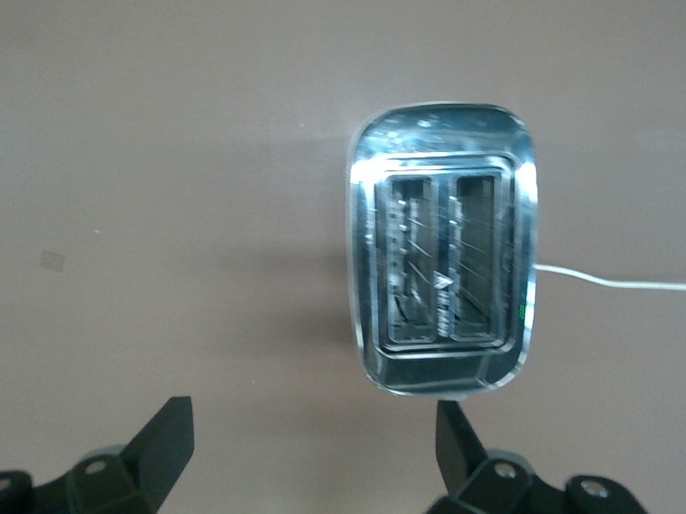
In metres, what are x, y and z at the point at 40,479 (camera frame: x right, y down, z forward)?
(-0.432, 0.312, 0.582)

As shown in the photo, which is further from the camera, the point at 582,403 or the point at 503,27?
the point at 582,403

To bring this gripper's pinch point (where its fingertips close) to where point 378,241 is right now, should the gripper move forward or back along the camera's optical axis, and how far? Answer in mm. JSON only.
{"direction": "forward", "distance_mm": 179}

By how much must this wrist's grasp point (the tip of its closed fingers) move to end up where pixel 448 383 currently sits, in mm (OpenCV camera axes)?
(101, 50, 200)

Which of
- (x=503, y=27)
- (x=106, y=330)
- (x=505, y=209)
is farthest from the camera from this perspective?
(x=106, y=330)

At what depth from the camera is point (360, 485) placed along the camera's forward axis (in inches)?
23.07

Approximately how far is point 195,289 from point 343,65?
1.096 feet

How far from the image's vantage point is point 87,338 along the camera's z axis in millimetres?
548

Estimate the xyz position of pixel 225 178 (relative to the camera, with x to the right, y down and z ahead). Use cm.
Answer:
(-14.9, -10.0, 51.3)

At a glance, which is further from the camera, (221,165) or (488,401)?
(488,401)

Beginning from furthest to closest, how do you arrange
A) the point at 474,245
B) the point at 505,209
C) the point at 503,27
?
the point at 503,27 > the point at 474,245 > the point at 505,209

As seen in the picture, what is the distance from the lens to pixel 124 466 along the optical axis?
11.3 cm

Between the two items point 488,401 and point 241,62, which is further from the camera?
point 488,401

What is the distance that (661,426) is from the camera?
569 mm

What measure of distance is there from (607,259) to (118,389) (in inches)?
26.41

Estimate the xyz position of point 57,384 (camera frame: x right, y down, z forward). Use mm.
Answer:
(-393, 172, 559)

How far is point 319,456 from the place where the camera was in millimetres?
578

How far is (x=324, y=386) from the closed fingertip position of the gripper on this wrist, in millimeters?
412

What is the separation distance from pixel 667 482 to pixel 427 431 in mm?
351

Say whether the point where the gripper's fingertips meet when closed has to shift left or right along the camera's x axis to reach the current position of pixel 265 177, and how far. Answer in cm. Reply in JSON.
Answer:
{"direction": "left", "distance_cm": 8.9}

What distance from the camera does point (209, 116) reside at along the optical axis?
1.642 feet

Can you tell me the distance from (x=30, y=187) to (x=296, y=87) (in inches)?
14.01

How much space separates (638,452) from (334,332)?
46.0cm

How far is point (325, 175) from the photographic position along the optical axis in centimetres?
51.2

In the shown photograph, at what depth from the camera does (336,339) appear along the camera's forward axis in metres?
0.548

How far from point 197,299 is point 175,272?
0.045m

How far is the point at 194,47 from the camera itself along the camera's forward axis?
0.487 m
